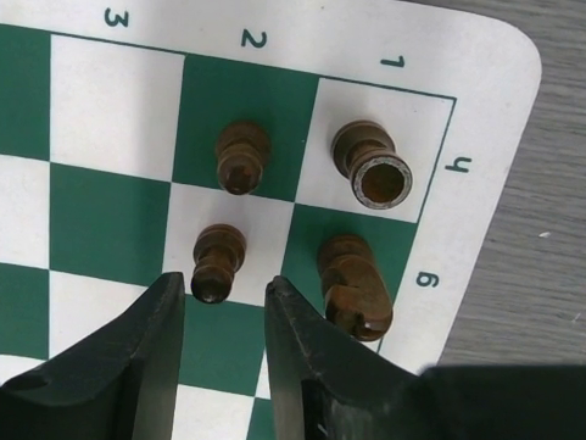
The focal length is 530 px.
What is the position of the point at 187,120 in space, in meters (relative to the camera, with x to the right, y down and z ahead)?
(-0.030, -0.028, 0.146)

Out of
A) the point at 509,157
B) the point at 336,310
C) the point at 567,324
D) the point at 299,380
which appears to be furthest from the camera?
the point at 567,324

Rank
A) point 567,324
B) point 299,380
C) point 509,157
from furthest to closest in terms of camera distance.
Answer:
point 567,324, point 509,157, point 299,380

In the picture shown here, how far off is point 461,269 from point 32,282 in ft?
0.448

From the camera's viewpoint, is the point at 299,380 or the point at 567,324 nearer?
the point at 299,380

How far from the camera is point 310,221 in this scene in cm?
16.0

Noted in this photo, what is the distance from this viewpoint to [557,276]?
171mm

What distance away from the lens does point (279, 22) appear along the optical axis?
0.453ft

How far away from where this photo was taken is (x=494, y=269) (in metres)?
0.170

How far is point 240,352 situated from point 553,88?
0.399ft

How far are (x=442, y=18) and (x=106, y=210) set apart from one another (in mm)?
108

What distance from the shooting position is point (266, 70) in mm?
142

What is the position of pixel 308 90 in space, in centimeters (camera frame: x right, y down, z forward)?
(0.4, -3.5, 14.5)

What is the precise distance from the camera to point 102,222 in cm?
15.7

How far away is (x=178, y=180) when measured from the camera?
0.502 feet

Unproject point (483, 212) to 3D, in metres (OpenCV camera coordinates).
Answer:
(0.055, -0.002, 0.161)

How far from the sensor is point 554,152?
15.6 centimetres

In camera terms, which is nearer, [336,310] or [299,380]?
[299,380]

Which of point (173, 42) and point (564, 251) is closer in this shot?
point (173, 42)

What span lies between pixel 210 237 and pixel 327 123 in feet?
0.154

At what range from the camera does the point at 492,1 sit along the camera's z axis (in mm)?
140

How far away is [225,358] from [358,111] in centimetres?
9.2
